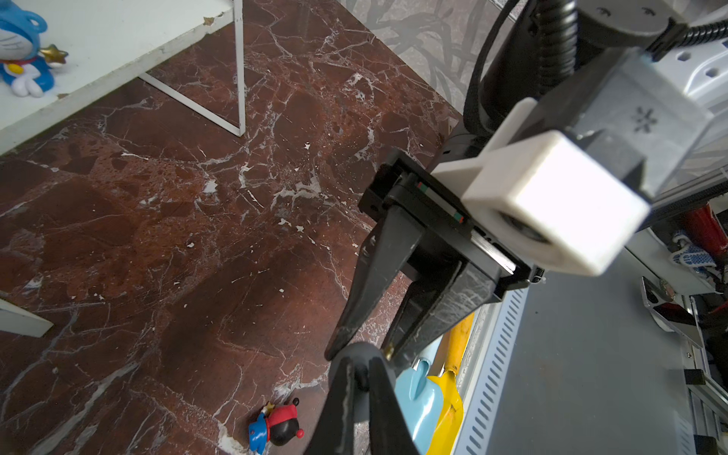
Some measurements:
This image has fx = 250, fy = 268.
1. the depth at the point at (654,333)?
About 544 millimeters.
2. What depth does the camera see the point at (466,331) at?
About 348 millimeters.
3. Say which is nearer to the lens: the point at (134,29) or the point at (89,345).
The point at (134,29).
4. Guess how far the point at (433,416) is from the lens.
About 285 millimeters.
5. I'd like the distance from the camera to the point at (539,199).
About 61 millimeters.
